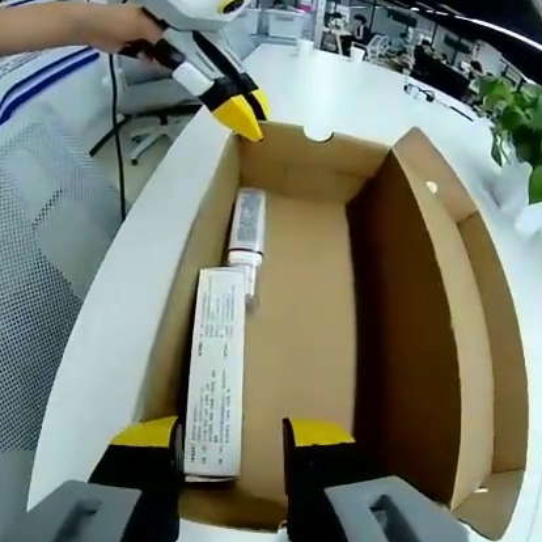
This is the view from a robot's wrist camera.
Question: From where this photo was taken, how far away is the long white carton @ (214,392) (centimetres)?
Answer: 13.1 centimetres.

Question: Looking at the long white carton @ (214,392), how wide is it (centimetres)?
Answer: 2.6 centimetres.

